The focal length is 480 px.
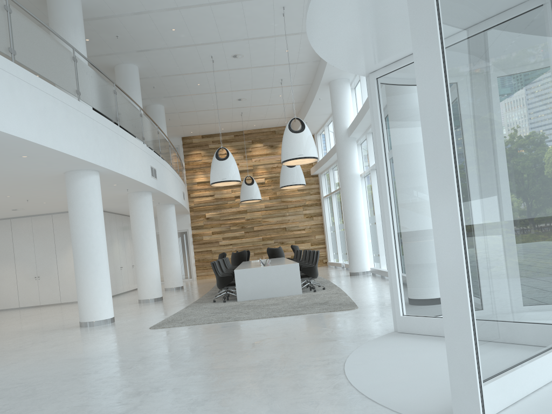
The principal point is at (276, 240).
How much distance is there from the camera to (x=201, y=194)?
22.3 meters

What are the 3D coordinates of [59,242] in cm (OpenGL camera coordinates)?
(-730, -7, -1609)

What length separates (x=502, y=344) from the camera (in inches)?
101

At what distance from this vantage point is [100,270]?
9.52m

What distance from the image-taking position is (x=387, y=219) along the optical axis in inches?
224

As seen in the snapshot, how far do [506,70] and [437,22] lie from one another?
496 mm

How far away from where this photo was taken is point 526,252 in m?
2.46

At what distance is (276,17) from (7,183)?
23.6 ft

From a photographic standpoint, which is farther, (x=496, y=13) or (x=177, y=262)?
(x=177, y=262)

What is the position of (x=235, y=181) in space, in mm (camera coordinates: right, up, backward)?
(-1129, 1630, -13267)

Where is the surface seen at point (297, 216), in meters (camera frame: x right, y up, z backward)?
(0.99, 1.08, -22.30)

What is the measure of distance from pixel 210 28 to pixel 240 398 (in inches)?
408

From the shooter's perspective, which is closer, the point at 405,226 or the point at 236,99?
the point at 405,226

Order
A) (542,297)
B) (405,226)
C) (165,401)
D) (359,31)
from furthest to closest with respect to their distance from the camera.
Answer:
(405,226) > (359,31) > (165,401) > (542,297)

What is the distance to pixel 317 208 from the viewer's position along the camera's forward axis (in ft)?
73.1

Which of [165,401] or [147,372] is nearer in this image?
[165,401]

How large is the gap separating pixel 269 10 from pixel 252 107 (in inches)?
300

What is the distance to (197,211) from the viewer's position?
73.1 feet

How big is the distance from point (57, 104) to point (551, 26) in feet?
24.7

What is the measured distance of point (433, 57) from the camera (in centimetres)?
271

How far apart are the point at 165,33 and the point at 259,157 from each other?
422 inches

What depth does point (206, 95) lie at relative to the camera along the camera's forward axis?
55.1 ft

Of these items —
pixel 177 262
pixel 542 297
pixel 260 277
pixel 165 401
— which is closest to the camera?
pixel 542 297
